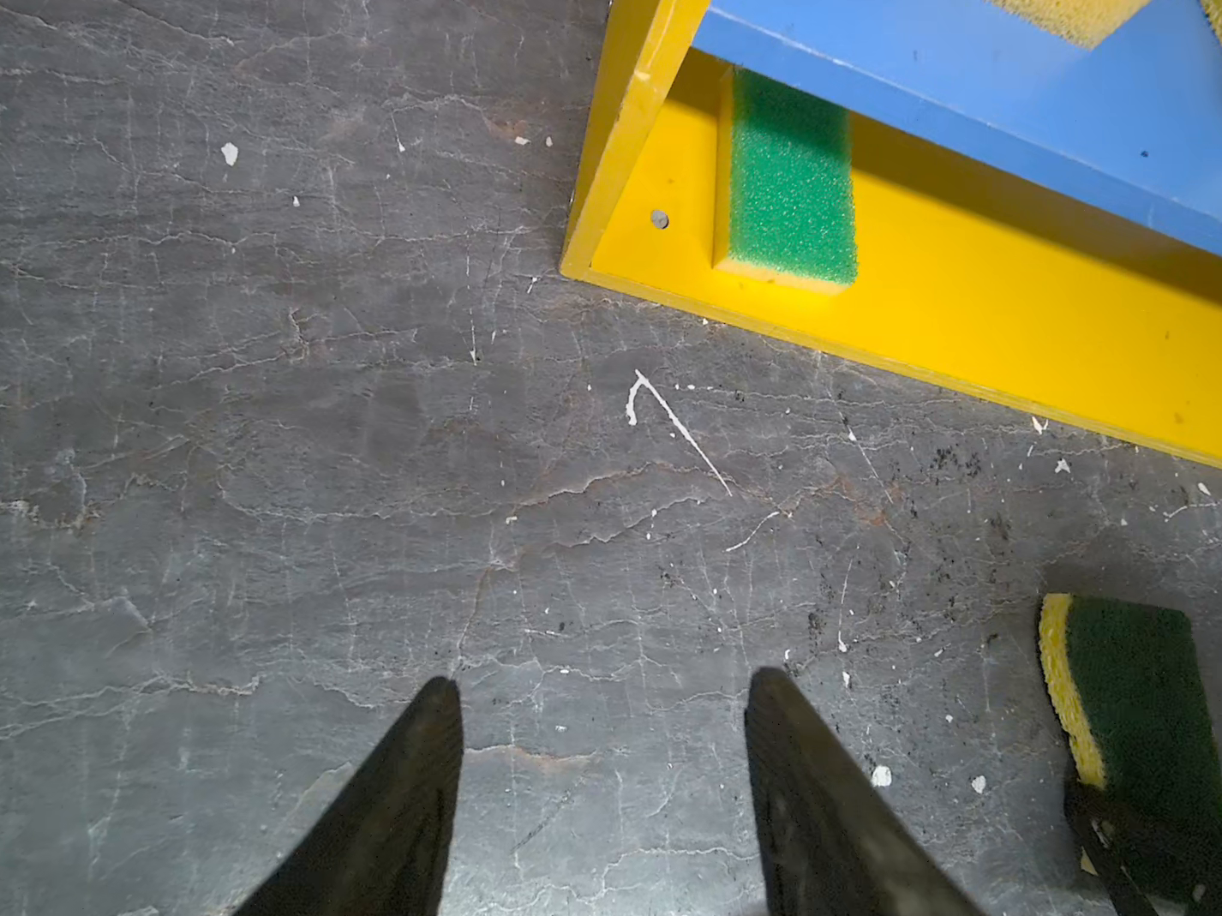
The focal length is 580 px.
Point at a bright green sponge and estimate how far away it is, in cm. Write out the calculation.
Pixel: (782, 130)
Opposite edges: (718, 178), (851, 183)
Size in pixels = √((851 − 718)² + (183 − 178)²) = 133 px
Actual size ≈ 7.1 cm
Distance from the camera = focal length × actual size ÷ size in pixels = 580 × 7.1 ÷ 133 = 31.0 cm
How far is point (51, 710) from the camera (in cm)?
18.5
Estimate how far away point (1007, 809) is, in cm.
25.9
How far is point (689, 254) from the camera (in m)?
0.285
